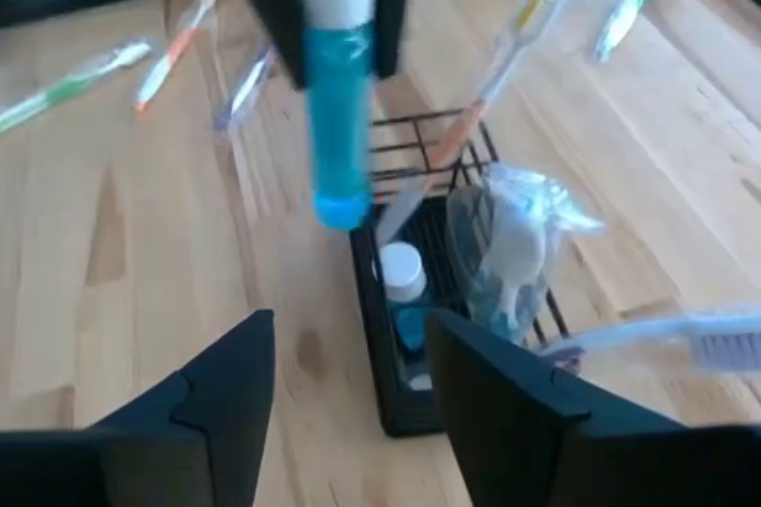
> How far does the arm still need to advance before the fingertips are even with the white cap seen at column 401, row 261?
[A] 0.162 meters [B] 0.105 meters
[B]
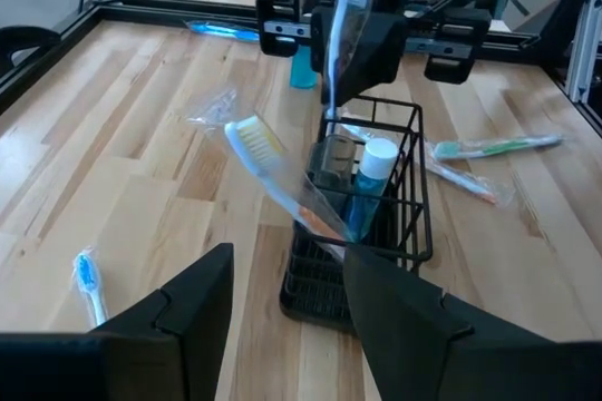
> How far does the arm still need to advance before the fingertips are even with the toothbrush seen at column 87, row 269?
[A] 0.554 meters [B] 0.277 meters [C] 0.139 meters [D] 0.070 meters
[C]
